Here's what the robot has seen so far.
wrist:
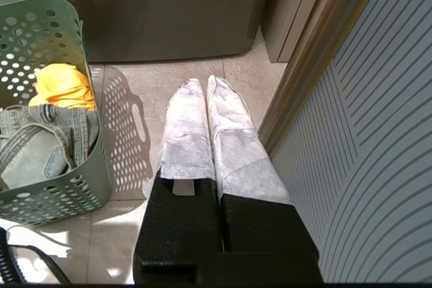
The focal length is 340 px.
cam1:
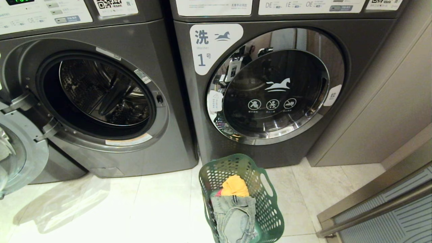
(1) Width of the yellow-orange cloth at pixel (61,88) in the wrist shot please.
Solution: 12.7cm.
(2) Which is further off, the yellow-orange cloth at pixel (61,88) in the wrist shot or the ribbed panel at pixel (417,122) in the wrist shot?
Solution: The yellow-orange cloth.
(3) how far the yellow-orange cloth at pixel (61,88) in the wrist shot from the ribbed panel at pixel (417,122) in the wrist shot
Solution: 66.9cm.
